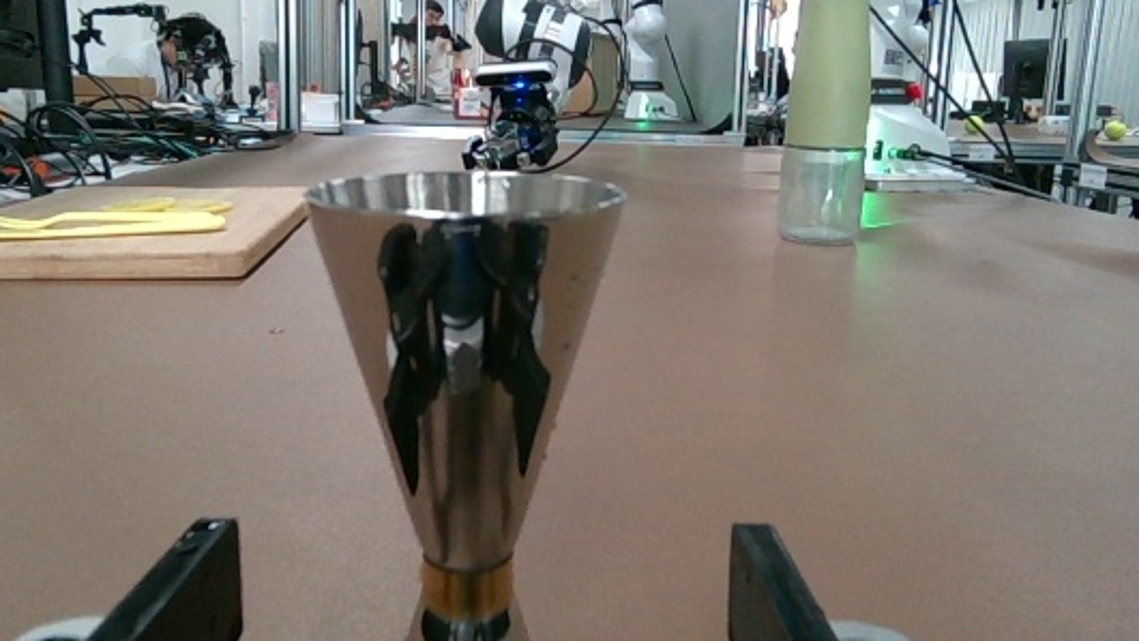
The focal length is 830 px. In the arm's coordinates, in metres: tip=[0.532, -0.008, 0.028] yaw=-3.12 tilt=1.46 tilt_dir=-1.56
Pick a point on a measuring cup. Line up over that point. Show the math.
Measuring cup: pixel (466, 344)
Spot straight below the gripper: (488, 538)
Error right in the image ≈ -0.001 m
Error up in the image ≈ -0.041 m, ignoring height (the point only appears above the landing spot because of the viewpoint)
Image right, in the arm's axes = (cos(yaw), sin(yaw)) = (cos(-3.12), sin(-3.12)) = (-1.000, -0.022)
Image up, in the arm's axes = (-sin(yaw), cos(yaw)) = (0.022, -1.000)
Move = error right * image right + error up * image up = -0.001 * (-1.000, -0.022) + (-0.041) * (0.022, -1.000) = (0.000, 0.041) m
New position = tip + move = (0.532, -0.008) + (0.000, 0.041) = (0.532, 0.033) m
Length of the move = sqrt(0.000^2 + 0.041^2) = 0.041 m
Already lined up (within 0.02 m)? 0.041 >= 0.02, so no
